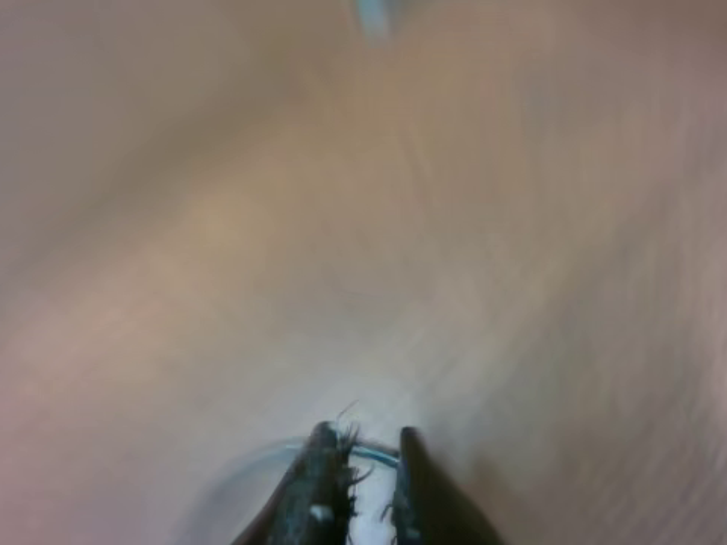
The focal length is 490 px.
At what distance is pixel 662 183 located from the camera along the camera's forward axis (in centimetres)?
17.0

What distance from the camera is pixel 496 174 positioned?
0.187 m

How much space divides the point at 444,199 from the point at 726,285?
9.8cm

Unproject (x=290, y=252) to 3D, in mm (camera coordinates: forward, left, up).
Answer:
(195, 29, 8)

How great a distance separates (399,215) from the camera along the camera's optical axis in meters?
0.190

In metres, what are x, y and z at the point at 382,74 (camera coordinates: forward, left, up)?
(0.220, -0.009, 0.089)

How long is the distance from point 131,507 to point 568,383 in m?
0.152

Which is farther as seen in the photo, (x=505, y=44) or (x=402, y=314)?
(x=505, y=44)

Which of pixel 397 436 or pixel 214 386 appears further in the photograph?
pixel 214 386

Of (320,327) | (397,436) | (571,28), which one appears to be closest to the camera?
(397,436)

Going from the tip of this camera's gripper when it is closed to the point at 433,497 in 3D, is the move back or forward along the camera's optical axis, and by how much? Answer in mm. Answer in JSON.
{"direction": "back", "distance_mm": 29}

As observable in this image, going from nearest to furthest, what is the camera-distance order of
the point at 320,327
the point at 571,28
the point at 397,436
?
the point at 397,436 < the point at 320,327 < the point at 571,28

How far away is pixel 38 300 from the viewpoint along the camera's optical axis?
21.5 centimetres

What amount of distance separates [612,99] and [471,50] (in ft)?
0.208

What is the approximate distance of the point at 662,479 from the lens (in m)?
0.136

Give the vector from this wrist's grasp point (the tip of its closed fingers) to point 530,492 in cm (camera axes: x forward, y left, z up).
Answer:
(4.8, -4.7, -3.1)

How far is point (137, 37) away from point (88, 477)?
17.1 centimetres

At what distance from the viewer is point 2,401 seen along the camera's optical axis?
0.654 feet

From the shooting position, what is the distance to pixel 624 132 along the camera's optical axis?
181 mm

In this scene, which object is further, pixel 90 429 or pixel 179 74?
pixel 179 74

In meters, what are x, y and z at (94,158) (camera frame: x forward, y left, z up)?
(0.214, 0.116, 0.049)

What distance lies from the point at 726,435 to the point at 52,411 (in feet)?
0.759

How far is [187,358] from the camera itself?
7.38 inches

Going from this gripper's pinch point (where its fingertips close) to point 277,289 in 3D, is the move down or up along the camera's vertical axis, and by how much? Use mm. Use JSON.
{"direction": "up", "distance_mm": 28}

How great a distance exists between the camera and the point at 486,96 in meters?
0.202

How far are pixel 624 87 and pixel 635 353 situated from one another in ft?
0.352

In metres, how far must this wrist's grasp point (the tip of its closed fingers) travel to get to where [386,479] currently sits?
0.067
